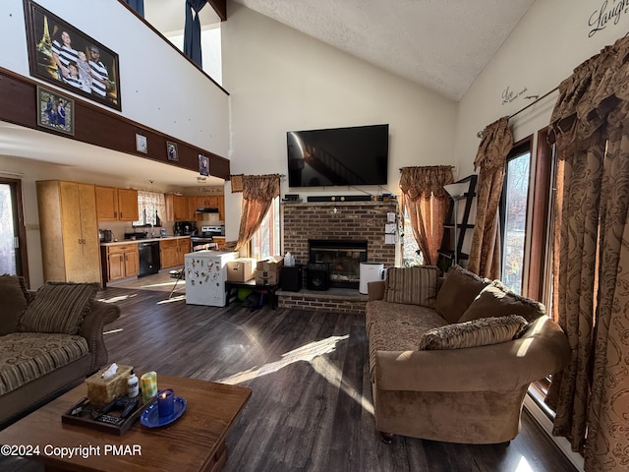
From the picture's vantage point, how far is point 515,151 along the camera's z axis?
2.38 metres

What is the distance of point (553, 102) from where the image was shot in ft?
5.90

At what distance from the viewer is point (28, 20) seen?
6.28ft

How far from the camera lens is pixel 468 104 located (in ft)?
11.3

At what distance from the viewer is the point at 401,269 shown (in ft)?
9.74

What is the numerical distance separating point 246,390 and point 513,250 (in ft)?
8.33

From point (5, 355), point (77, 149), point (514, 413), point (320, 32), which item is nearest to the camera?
point (514, 413)

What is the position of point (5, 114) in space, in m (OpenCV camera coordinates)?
(-2.12, -0.83, 1.81)

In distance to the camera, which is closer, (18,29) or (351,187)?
(18,29)

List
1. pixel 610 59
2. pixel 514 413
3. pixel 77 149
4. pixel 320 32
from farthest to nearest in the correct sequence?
pixel 320 32 → pixel 77 149 → pixel 514 413 → pixel 610 59

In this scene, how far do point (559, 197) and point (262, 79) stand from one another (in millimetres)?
4379

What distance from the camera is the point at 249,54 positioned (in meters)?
4.46

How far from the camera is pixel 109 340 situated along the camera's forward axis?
9.78 feet

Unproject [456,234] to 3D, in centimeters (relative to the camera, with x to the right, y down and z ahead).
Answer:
(178, -2, 329)

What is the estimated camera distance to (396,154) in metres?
4.08

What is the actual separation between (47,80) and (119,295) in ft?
12.5

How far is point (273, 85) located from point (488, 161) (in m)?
3.52

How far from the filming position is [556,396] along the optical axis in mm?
1521

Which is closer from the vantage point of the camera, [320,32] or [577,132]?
[577,132]

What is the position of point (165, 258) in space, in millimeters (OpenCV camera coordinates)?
(-3738, 555, 6613)

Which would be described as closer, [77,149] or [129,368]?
[129,368]

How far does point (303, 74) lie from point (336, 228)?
256 centimetres

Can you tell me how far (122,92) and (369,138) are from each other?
3.11 m
